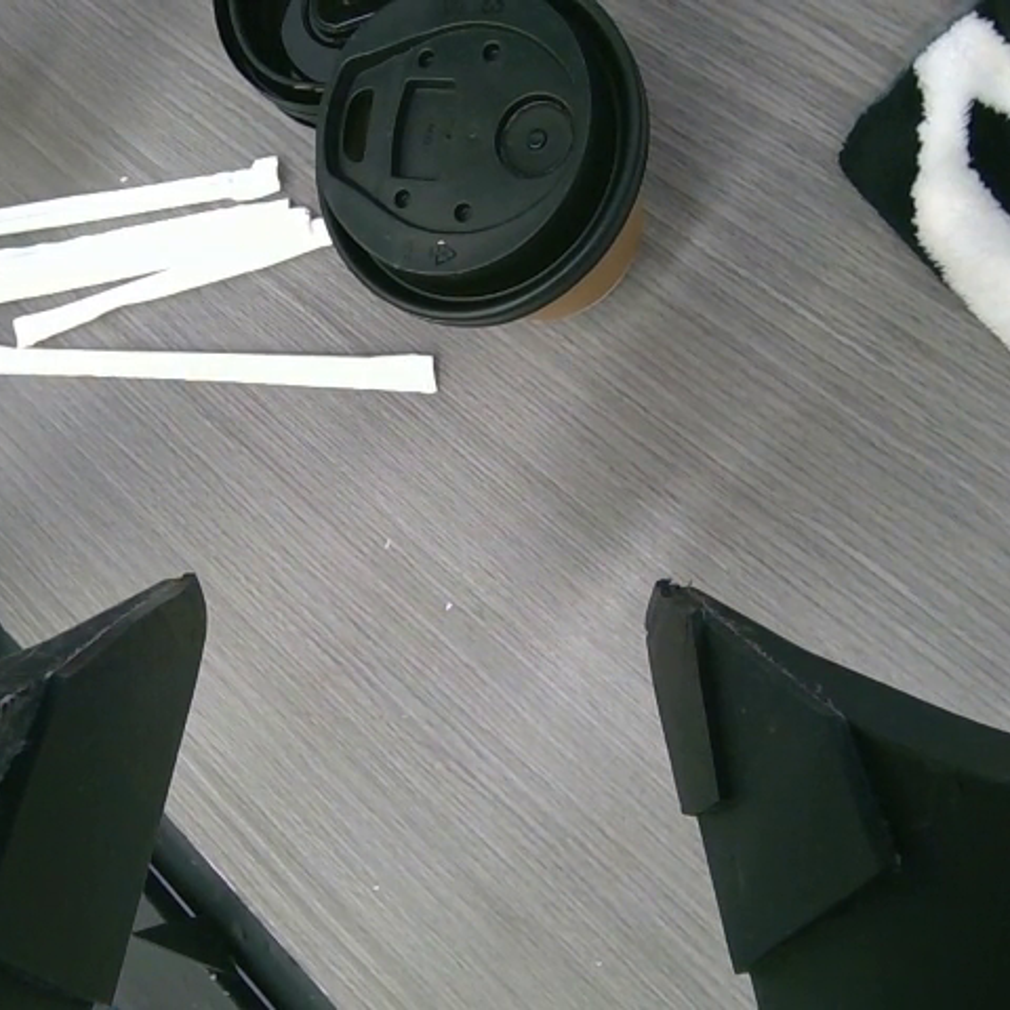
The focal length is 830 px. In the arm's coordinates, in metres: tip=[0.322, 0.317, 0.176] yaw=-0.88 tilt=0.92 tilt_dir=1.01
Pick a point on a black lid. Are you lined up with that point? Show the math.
Black lid: at (482, 142)
Where the gripper would land if lowered straight down: (598, 547)
Offset right in the image ≈ -0.007 m
Offset up in the image ≈ 0.104 m
Image right, in the arm's axes = (cos(yaw), sin(yaw)) = (cos(-0.88), sin(-0.88)) = (0.637, -0.771)
Image up, in the arm's axes = (-sin(yaw), cos(yaw)) = (0.771, 0.637)
Move = offset right × image right + offset up × image up = -0.007 × (0.637, -0.771) + 0.104 × (0.771, 0.637) = (0.076, 0.072) m
Goal = tip + move = (0.322, 0.317) + (0.076, 0.072) = (0.398, 0.389) m
Distance to move = √(0.076² + 0.072²) = 0.105 m
Lined up (within 0.02 m)? 0.105 ≥ 0.02, so no
